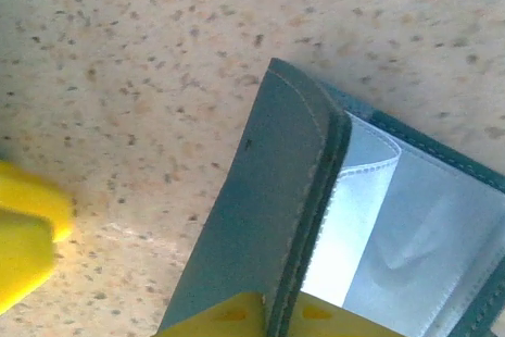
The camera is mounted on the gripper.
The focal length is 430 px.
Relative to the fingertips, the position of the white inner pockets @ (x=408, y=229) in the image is higher.
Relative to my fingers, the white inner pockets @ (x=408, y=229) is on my right.
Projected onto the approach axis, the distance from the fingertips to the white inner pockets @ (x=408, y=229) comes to 0.035 m.
